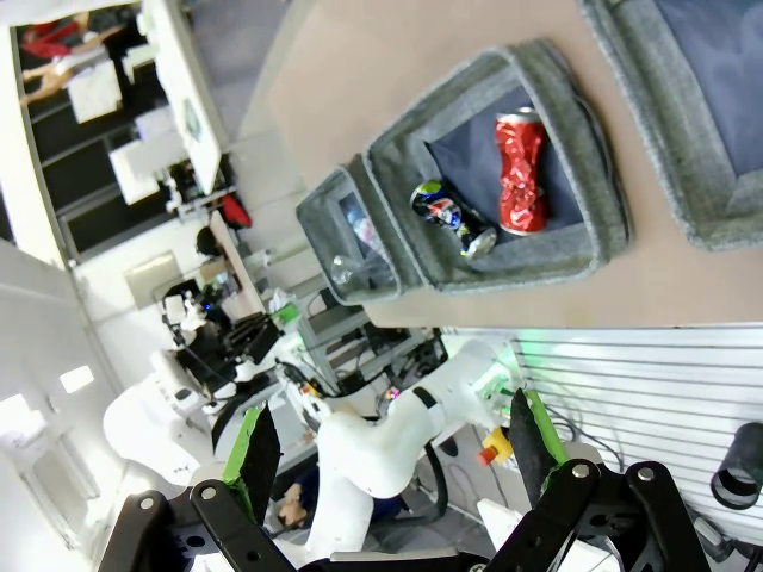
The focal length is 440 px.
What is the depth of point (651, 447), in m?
0.615
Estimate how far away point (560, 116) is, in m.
0.325
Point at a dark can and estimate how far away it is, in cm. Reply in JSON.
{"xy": [435, 201], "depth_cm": 53.6}
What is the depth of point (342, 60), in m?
0.629
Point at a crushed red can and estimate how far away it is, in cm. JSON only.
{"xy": [520, 134], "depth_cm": 37.6}
